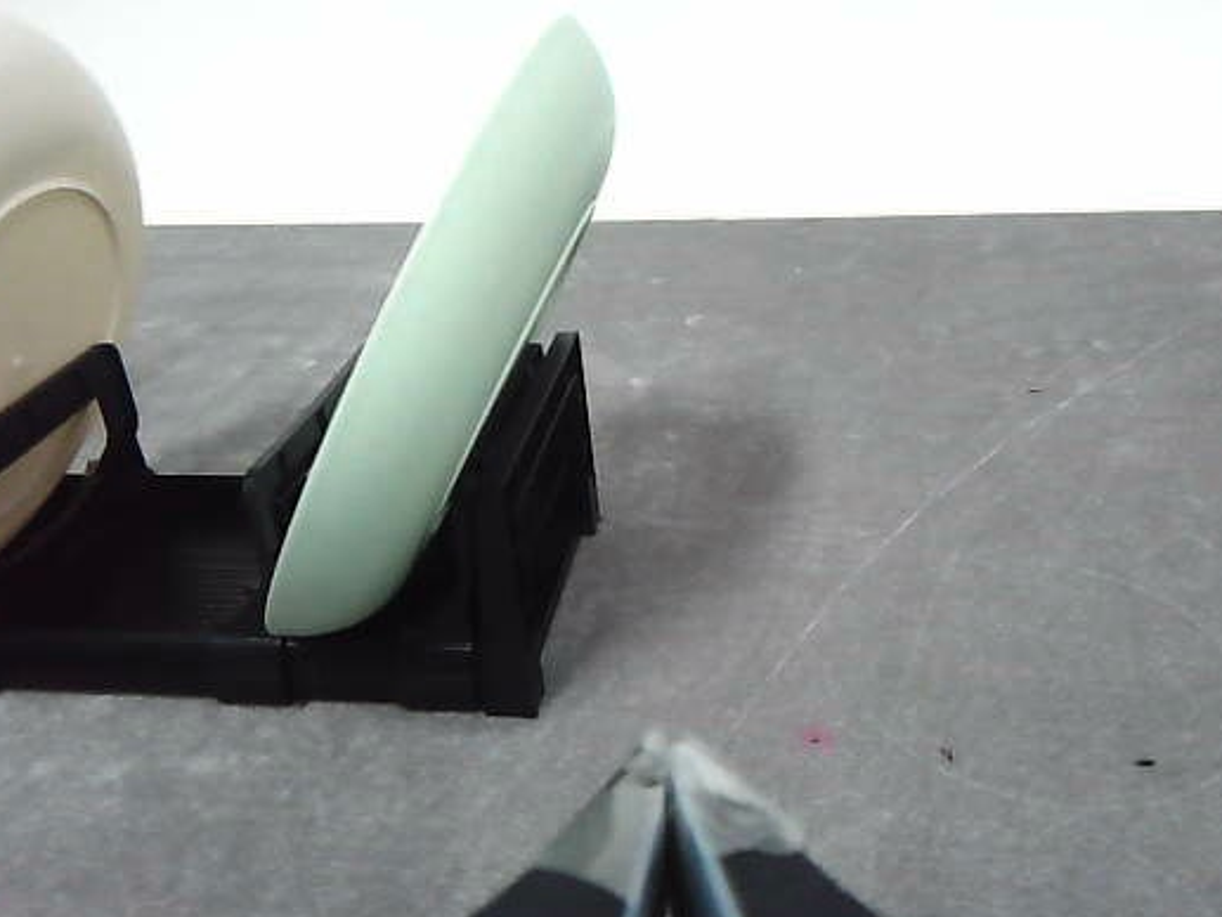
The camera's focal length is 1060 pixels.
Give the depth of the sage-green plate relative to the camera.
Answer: 24 centimeters, roughly.
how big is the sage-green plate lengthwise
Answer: It's 17 centimeters long.
